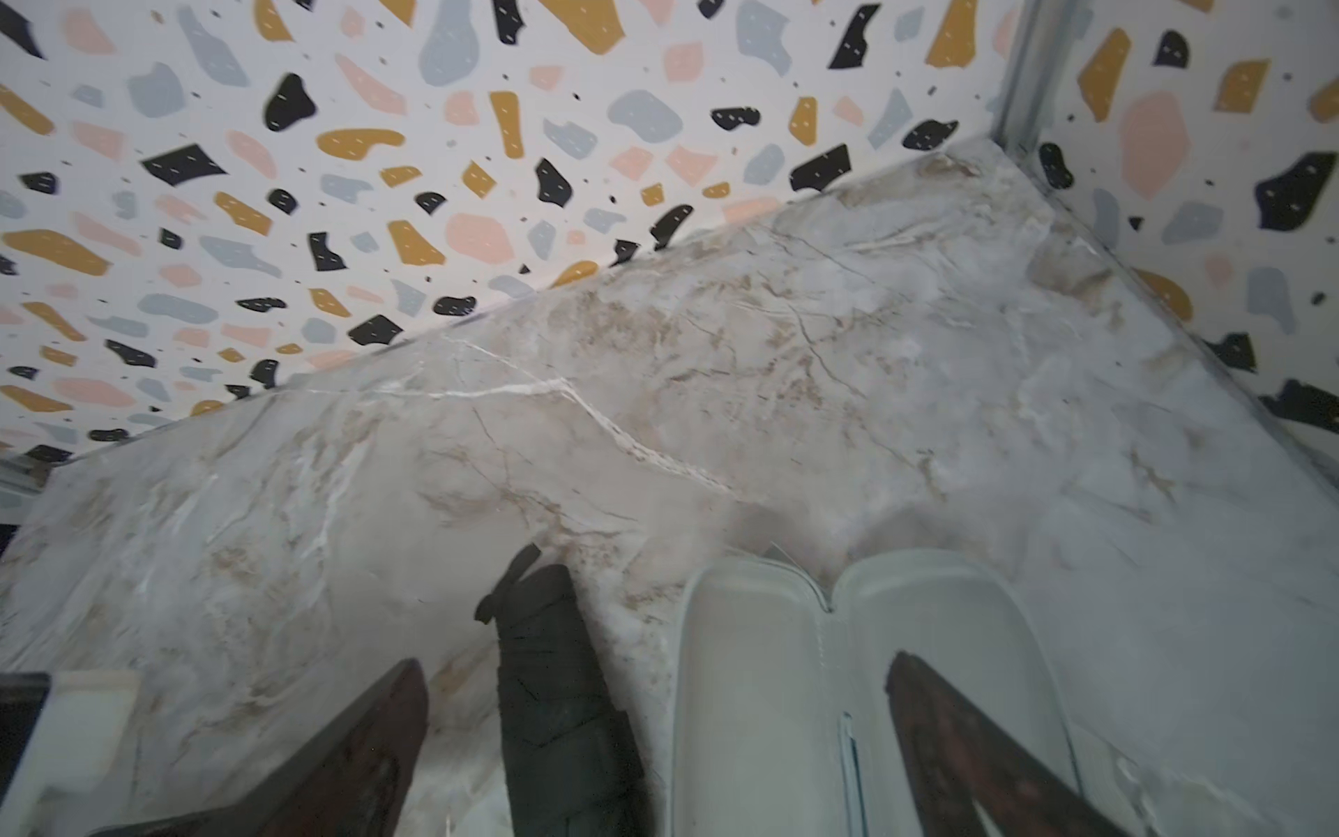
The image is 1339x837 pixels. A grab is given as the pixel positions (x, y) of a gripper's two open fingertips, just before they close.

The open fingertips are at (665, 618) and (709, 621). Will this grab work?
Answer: Yes

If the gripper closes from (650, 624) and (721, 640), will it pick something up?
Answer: Yes

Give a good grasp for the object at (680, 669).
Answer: [[662, 626], [708, 640]]

